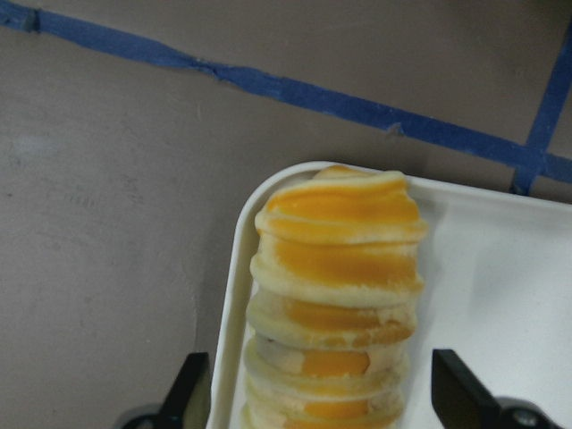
Give me the direct distance from the spot at pixel (34,53) to the spot at pixel (180,246). Use inches. Format: JSON
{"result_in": 3.8}
How far does the spot at pixel (371,103) lie from the point of view of this shot in inches? Format: JSON
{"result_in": 6.8}
Please report the distance between the lens and the spot at pixel (113,73). Use inches. Format: JSON
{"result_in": 6.6}
So how far away from us is the spot at pixel (185,28) in this picture in inches? Format: JSON
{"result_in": 6.5}
